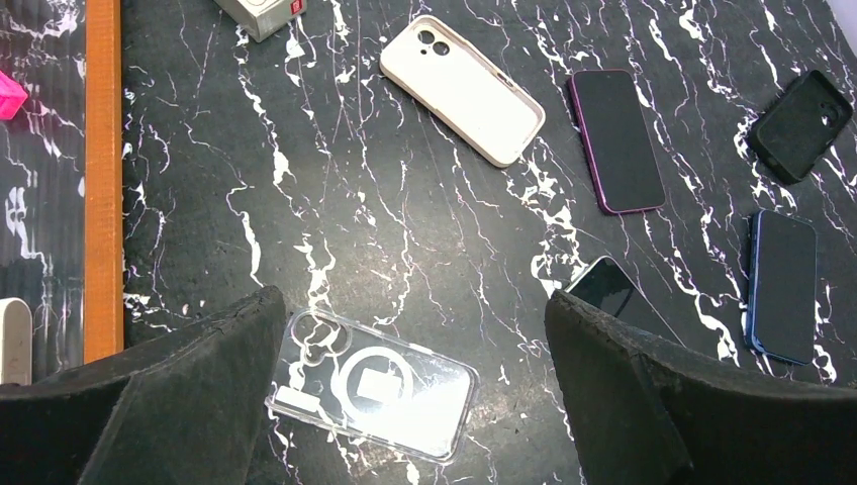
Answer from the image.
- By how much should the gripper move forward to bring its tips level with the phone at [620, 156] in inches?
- Approximately 9.9 inches
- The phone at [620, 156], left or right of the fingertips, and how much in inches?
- 7.6 inches to the right
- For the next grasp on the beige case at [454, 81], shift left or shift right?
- Right
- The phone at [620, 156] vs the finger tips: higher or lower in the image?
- Higher
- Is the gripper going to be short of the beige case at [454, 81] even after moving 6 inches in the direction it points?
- Yes
